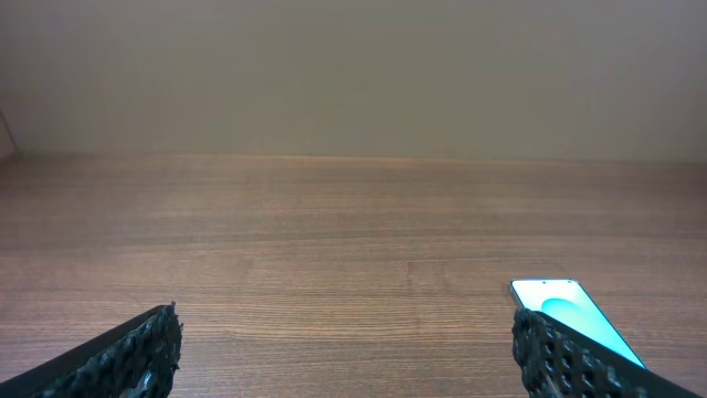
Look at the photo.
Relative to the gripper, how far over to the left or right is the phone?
right: 19.4 centimeters
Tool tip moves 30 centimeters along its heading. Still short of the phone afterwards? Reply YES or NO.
NO
